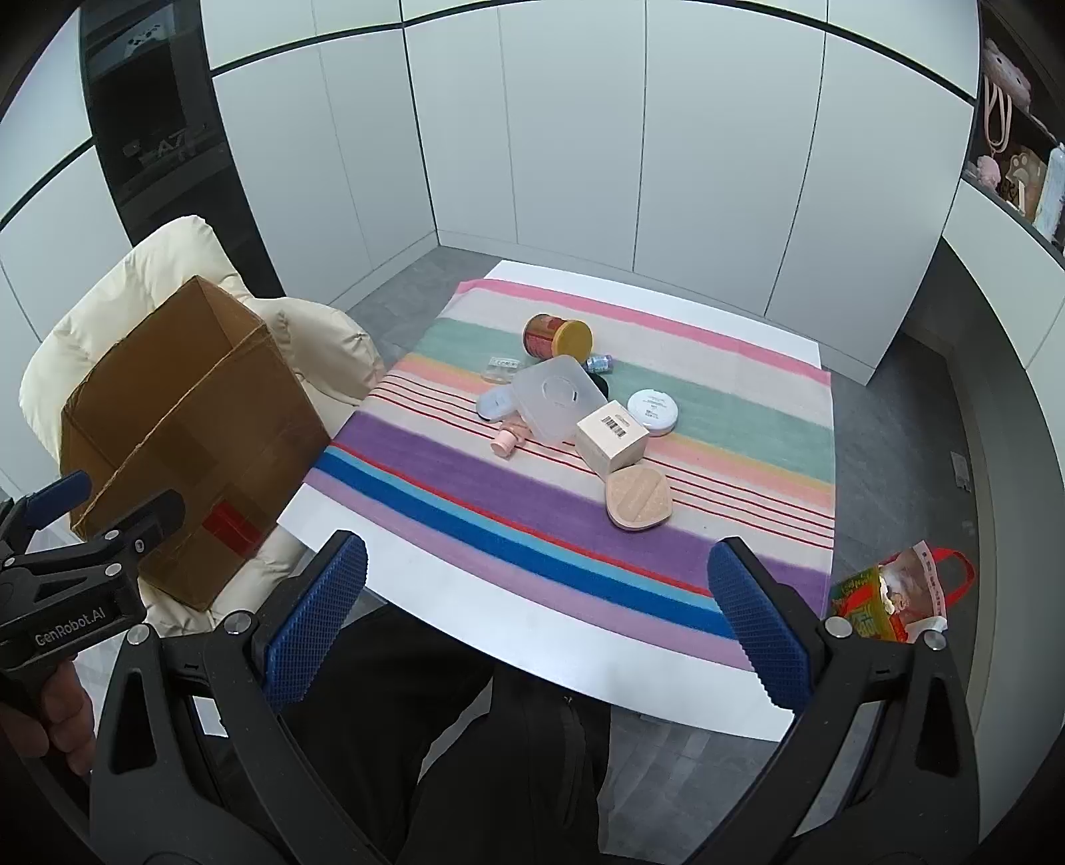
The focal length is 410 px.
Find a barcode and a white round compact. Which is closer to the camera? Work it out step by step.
Barcode: pixel (614, 424), depth: about 38.1 cm
White round compact: pixel (654, 406), depth: about 43.0 cm
Compare the depths: 38.1 < 43.0
Closer to the camera: barcode
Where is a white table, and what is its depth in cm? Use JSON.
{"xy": [533, 639], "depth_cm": 30.2}
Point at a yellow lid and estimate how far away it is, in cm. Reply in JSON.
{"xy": [556, 338], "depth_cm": 43.7}
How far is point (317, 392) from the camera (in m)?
0.557
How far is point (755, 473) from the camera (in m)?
0.385
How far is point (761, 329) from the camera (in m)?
0.532
